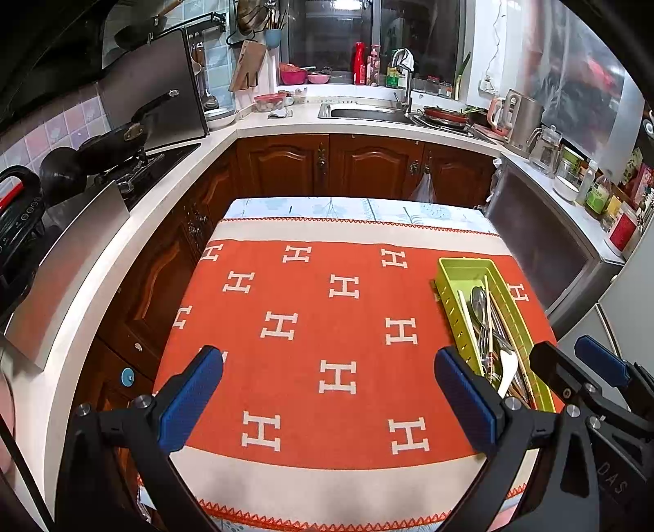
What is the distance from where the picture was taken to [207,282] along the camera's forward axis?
0.403m

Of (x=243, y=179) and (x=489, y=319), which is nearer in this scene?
(x=489, y=319)

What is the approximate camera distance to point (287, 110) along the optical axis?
2.917 feet

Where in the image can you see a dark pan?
(118, 137)

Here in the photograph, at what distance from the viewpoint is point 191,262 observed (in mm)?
611

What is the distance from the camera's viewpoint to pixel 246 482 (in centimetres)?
20.3

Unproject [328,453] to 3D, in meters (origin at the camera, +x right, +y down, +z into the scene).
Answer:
(0.003, 0.199, 0.235)

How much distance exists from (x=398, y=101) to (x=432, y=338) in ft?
4.056

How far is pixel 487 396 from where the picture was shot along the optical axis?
0.069 m

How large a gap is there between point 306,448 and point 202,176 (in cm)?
70.3

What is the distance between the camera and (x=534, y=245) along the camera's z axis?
0.659 m

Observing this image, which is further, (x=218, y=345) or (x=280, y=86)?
(x=280, y=86)

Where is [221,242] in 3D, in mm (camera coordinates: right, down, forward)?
(-210, -71, 474)

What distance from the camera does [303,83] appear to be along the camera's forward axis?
108.4 centimetres

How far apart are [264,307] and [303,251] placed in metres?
0.136

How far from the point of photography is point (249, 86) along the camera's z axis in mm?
845

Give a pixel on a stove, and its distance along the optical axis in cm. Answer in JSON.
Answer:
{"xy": [135, 163], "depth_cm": 54.8}

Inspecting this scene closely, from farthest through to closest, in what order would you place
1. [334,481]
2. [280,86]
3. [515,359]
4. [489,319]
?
1. [280,86]
2. [489,319]
3. [515,359]
4. [334,481]

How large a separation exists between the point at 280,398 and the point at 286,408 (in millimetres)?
15

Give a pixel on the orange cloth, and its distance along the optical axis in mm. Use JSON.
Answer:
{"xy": [310, 340], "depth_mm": 337}
